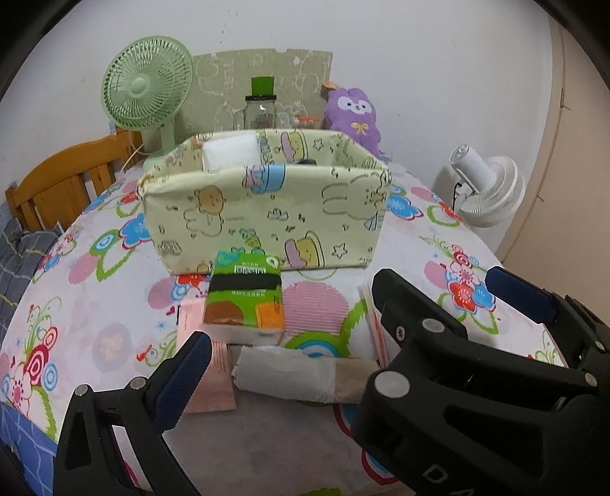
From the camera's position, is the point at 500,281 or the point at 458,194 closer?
the point at 500,281

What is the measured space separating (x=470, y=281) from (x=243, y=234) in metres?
0.239

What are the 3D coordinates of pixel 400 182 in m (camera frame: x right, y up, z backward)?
(0.179, 0.163, -0.408)

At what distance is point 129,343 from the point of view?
0.141 meters

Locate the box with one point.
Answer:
(266,214)

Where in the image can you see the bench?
(71, 173)

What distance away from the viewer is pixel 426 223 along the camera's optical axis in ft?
0.983

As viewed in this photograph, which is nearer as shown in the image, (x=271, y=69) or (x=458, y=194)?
(x=271, y=69)

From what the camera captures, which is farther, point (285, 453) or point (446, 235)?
point (446, 235)

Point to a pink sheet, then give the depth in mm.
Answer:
[213, 382], 127 mm

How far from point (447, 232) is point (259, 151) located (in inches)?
10.57

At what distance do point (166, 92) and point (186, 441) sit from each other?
51.5cm

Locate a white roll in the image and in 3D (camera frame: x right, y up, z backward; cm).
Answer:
[282,376], at (-1.4, -6.3, -12.4)

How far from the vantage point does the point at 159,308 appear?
170 mm

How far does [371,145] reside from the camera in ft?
1.631

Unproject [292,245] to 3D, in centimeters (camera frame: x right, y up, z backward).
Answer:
(-1.2, 1.7, -18.9)

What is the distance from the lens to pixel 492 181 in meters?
0.529

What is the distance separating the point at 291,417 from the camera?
121mm

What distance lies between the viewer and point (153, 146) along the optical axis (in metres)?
0.520

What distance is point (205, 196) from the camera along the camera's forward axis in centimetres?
14.4

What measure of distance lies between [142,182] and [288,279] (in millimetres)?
145
